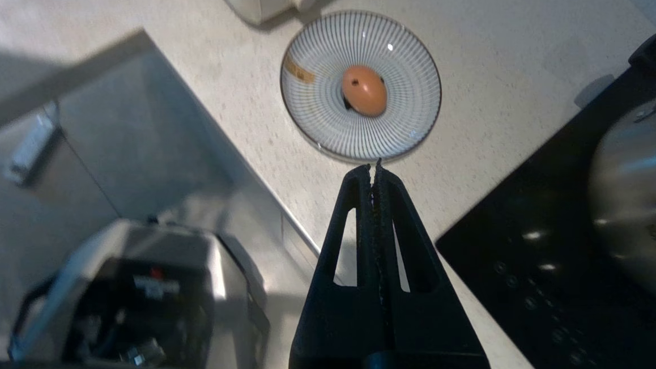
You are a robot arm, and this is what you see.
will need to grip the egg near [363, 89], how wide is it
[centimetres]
4.7 centimetres
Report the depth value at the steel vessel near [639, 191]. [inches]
13.9 inches
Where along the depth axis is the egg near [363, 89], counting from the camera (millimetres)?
384 millimetres
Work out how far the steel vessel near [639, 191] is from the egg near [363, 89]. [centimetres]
29.0 centimetres
